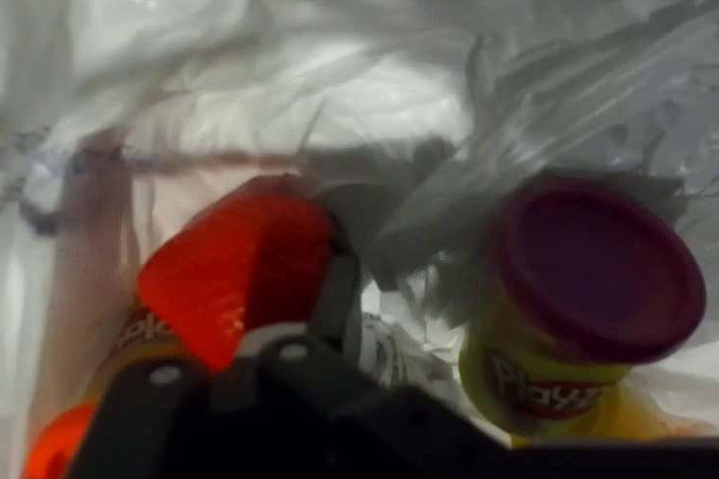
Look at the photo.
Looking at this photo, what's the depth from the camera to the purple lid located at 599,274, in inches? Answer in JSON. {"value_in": 6.7}
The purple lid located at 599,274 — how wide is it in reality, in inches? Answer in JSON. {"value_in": 2.0}
